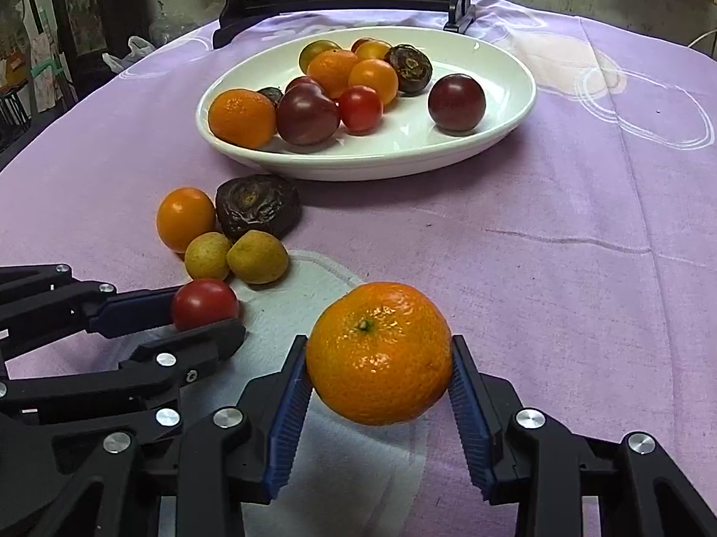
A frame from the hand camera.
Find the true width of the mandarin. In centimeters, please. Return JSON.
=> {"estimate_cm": 4.1}
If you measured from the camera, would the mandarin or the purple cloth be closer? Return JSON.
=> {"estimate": "mandarin"}
